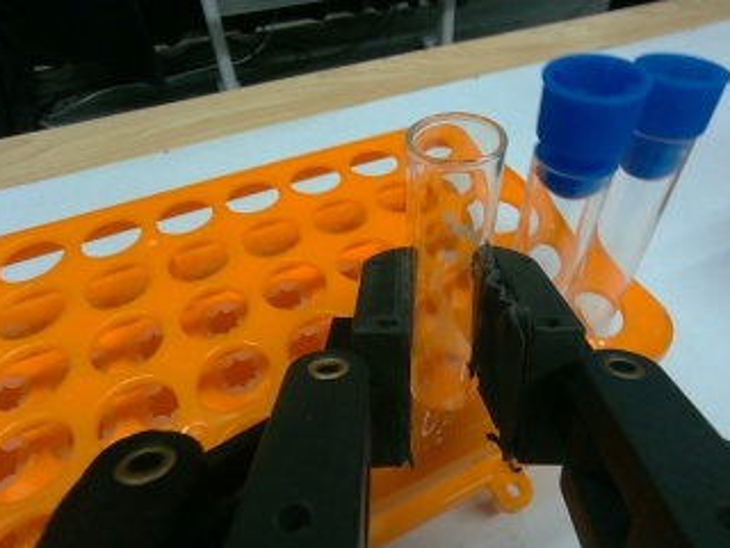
Operator: Give the depth of point (489, 215) relative to the camera. Use inches.
Robot: 2.9 inches
Operator: How far is the orange rack at (144, 332) from where the picture was taken, in inches?
Robot: 5.4 inches
Operator: Less than 2.8 inches between the lens and point (468, 455)?
Robot: no
Operator: Looking at this photo, what's the depth of point (270, 238), in inches?
Robot: 6.3 inches
Operator: Along the viewing direction, how far away is point (185, 30), in inches?
Robot: 74.9 inches
Operator: Guess how far point (409, 355) is from the lens. Use inches.
Robot: 3.0 inches
